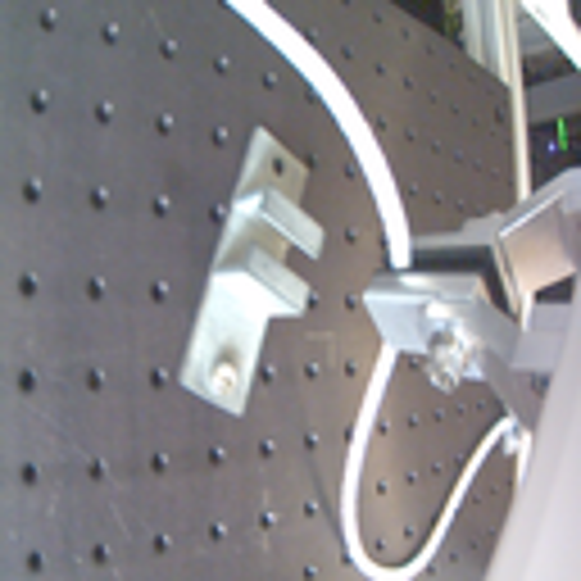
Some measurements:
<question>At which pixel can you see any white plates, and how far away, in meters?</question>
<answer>Not in the image</answer>
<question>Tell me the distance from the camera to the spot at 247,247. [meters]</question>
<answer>0.181</answer>
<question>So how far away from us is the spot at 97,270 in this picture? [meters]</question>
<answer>0.171</answer>
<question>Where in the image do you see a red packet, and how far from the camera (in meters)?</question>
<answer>No red packet visible</answer>
